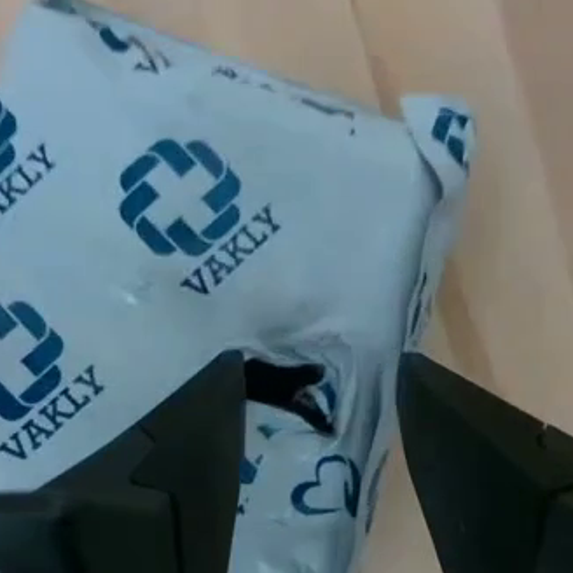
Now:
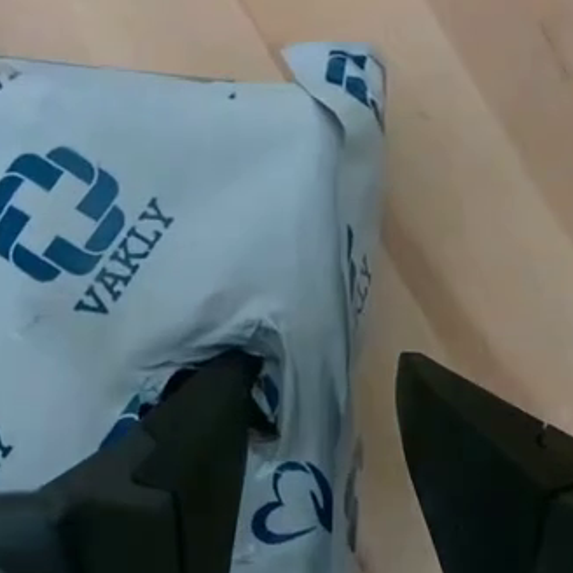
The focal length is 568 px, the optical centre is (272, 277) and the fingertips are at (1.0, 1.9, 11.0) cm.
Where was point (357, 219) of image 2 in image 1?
[432, 268]
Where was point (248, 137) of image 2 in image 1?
[361, 173]
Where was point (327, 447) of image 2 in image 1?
[365, 444]
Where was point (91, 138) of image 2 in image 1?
[227, 140]
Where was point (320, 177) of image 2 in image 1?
[411, 224]
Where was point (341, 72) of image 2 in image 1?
[445, 130]
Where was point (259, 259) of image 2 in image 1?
[345, 281]
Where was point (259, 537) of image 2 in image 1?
[296, 506]
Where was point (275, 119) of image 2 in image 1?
[385, 163]
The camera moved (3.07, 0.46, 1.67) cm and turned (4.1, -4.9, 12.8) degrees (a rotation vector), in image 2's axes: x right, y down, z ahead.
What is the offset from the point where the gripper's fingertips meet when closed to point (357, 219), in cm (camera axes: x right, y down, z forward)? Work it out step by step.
In image 1: (432, 268)
Lens distortion: small
Corrected for the turn = (432, 268) rotated by (-4.1, 4.9, -12.8) degrees = (484, 267)
Disparity in x = 484 - 357 = 127 px
Pixels from centre = 484 - 272 = 212 px
Depth = (focal length × move right - pixels from centre × move ahead) / disparity = (568 × 3.07 - 212 × 1.67) / 127 = (1743.76 - 354.04) / 127 = 1389.72 / 127 = 10.9 cm
Right of the camera = (x - centre x) × depth / focal length = (357 - 272) × 10.9 / 568 = 1.6 cm
Down from the camera = (y - centre y) × depth / focal length = (219 - 277) × 10.9 / 568 = -1.1 cm
From the fingertips = (right, down, depth) - fingertips = (1.6, -1.1, 10.9) - (1.0, 1.9, 11.0) = (0.6, -3.0, -0.1) cm
Between the fingers? no
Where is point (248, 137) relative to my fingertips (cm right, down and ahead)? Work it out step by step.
In image 1: (361, 173)
Lens distortion: small
Corrected for the turn = (361, 173) rotated by (-4.1, 4.9, -12.8) degrees = (389, 190)
Disparity in x = 389 - 248 = 141 px
Pixels from centre = 389 - 272 = 117 px
Depth = (focal length × move right - pixels from centre × move ahead) / disparity = (568 × 3.07 - 117 × 1.67) / 141 = (1743.76 - 195.39) / 141 = 1548.37 / 141 = 11.0 cm
Right of the camera = (x - centre x) × depth / focal length = (248 - 272) × 11.0 / 568 = -0.5 cm
Down from the camera = (y - centre y) × depth / focal length = (137 - 277) × 11.0 / 568 = -2.7 cm
From the fingertips = (right, down, depth) - fingertips = (-0.5, -2.7, 11.0) - (1.0, 1.9, 11.0) = (-1.5, -4.6, 0.0) cm
Between the fingers? no
